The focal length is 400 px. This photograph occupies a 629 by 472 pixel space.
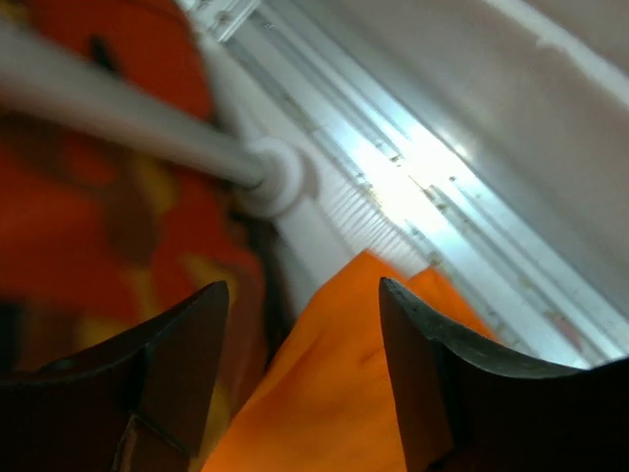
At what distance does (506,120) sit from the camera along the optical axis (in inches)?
10.51

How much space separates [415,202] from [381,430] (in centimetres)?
15.1

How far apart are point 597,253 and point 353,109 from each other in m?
0.191

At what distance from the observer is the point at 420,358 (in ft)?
0.308

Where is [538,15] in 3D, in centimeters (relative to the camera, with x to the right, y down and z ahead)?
(14.9, -14.6, 26.1)

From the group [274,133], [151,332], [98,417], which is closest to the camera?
[98,417]

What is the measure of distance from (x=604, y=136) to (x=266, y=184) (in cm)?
21.6

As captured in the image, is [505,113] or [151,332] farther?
[505,113]

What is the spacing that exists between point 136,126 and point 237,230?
0.099m

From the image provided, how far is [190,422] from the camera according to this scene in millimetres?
107

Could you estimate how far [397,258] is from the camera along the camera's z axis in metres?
0.267

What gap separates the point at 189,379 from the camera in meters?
0.106

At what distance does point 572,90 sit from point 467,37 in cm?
7.8

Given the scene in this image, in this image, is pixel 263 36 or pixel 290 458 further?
pixel 263 36

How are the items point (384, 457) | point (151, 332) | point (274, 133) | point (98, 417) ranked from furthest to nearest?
point (274, 133), point (384, 457), point (151, 332), point (98, 417)

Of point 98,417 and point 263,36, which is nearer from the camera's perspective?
point 98,417

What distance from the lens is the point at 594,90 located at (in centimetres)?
25.0

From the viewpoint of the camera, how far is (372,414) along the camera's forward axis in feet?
0.771

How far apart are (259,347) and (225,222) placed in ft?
0.241

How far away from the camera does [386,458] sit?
236mm

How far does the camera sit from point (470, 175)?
0.890 ft

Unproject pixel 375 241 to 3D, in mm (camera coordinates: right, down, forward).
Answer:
(42, 3, 273)

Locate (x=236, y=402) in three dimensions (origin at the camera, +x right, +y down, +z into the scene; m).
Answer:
(-0.039, 0.081, 0.194)
